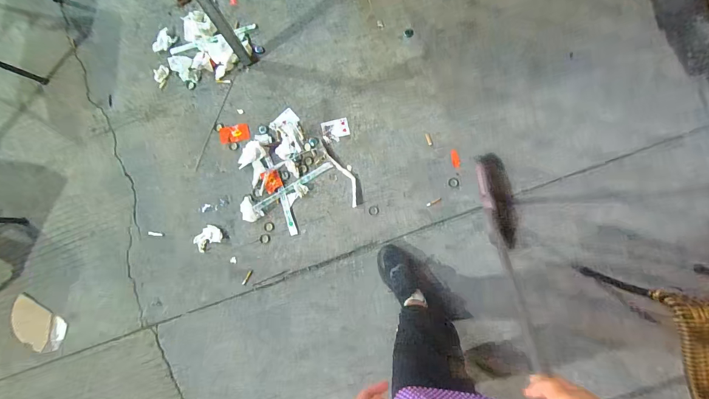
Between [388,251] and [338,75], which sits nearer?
[388,251]

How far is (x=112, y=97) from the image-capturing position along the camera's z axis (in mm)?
1147

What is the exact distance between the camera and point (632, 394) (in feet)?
3.300

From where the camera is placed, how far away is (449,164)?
1087 millimetres

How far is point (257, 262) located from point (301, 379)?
0.389 m

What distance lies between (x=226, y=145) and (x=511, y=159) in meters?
0.916

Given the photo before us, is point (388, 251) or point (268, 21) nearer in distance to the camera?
point (388, 251)

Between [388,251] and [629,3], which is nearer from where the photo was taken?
[388,251]

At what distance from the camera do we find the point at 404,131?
1115 mm

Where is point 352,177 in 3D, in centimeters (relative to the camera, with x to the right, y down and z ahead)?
(-0.9, -7.0, 109.4)

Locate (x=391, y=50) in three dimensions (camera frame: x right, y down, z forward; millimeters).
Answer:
(124, -503, 1145)

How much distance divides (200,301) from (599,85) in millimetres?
1451

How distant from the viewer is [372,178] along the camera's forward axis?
1098mm

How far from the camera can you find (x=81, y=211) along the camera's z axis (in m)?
1.103

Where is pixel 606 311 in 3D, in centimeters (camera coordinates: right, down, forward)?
(74.7, 33.2, 104.6)

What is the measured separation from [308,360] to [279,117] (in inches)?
30.97

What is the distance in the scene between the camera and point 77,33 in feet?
3.842

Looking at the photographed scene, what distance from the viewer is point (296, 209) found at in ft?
3.599

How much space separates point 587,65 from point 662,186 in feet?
1.458

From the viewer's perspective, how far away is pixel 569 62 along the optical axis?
3.645 feet

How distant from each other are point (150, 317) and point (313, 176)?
0.693 meters
